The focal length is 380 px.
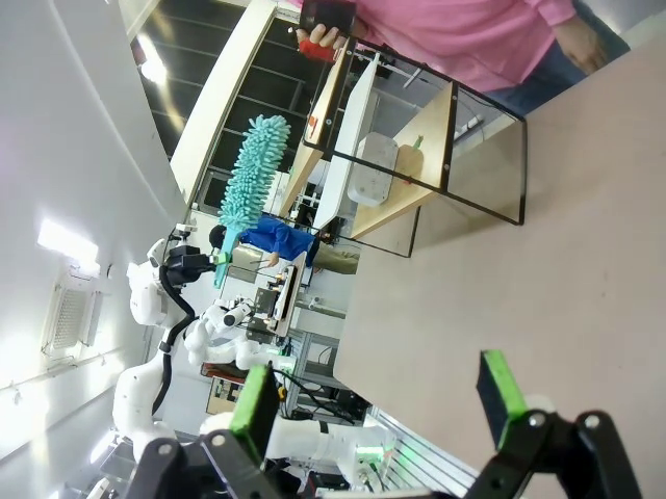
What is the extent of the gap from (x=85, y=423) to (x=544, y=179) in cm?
486.1

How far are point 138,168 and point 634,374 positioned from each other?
396.9cm

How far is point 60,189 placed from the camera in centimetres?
213.1

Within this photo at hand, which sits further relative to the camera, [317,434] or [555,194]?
[317,434]

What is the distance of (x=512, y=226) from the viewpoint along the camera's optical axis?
1.840ft

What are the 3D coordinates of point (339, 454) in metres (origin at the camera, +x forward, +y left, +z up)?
(0.915, -0.034, -0.511)

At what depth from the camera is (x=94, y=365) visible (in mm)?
3578

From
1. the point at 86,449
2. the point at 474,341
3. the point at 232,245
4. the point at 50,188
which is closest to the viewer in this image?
the point at 474,341

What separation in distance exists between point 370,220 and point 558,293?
0.39 m

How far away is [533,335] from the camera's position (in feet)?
1.50

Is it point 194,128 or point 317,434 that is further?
point 194,128

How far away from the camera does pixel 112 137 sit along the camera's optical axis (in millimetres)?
2610

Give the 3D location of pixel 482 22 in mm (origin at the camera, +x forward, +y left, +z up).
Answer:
(526, -269, 413)

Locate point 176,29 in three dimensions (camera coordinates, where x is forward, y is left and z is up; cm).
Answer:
(526.6, 255.3, 393.8)

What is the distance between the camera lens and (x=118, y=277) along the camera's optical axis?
3.77 meters

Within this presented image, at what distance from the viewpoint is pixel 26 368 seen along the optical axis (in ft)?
7.06

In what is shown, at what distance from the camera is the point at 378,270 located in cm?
110.9

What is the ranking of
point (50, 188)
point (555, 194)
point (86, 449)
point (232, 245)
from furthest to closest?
point (86, 449)
point (50, 188)
point (232, 245)
point (555, 194)

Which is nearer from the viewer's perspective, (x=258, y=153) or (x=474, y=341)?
(x=474, y=341)

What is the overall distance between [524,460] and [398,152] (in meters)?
0.67

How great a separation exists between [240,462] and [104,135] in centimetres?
307.5

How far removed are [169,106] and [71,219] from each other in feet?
11.53

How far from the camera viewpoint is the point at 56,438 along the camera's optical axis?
2788mm
